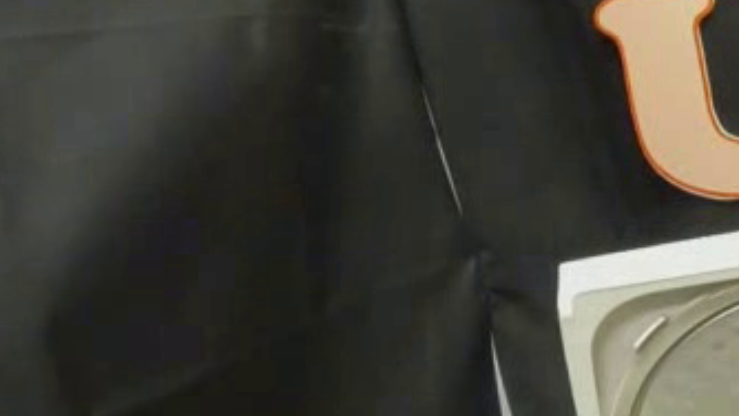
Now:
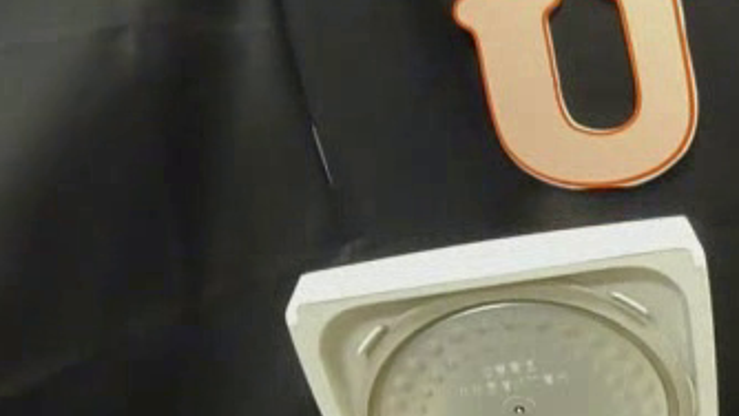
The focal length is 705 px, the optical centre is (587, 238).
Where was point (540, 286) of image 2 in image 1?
out of view
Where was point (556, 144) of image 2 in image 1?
[705, 154]
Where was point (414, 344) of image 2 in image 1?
[695, 336]
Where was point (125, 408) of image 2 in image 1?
out of view
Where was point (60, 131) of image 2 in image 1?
[185, 122]
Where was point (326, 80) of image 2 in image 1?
[450, 88]
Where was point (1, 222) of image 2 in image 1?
[119, 216]
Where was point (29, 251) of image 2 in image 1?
[150, 249]
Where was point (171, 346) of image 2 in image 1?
[297, 359]
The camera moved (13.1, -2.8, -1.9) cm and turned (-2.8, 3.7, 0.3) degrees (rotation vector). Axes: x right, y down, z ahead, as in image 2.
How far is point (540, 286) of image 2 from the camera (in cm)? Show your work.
In image 1: out of view, so can't triangulate
Depth by eye ≈ 36.7 cm
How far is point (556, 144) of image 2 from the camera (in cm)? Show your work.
In image 1: (705, 154)
Lens distortion: too large to triangulate
Depth by eye ≈ 86.0 cm
